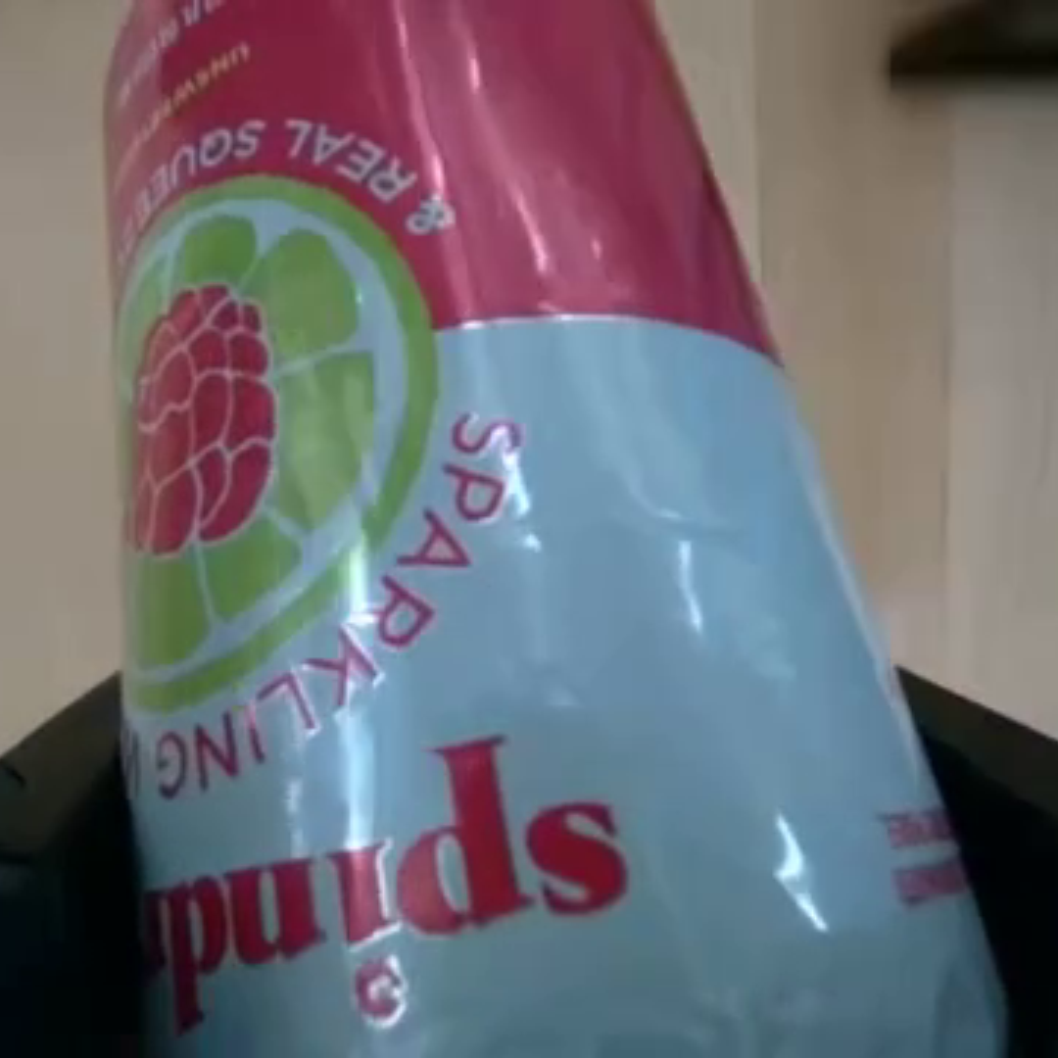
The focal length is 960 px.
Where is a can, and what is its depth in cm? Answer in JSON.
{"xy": [542, 821], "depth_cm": 5.8}
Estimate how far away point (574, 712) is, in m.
0.060
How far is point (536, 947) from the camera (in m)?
0.055
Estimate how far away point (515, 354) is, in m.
0.068
